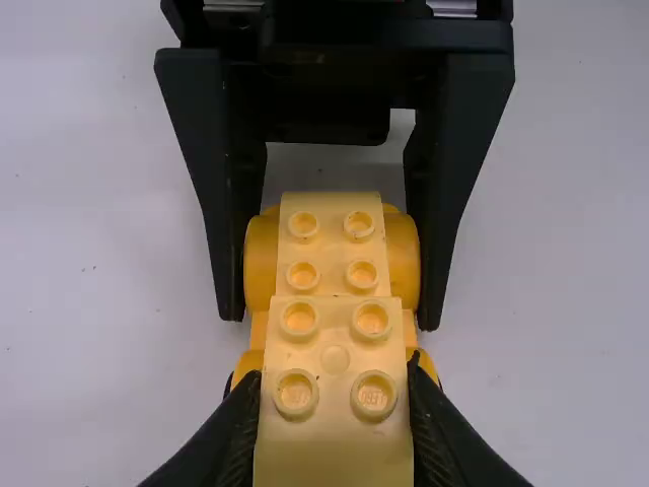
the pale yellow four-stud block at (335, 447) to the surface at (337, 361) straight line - 0.7 inches
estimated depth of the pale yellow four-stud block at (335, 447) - 3.2 inches
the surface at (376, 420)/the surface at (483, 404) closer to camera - the surface at (376, 420)
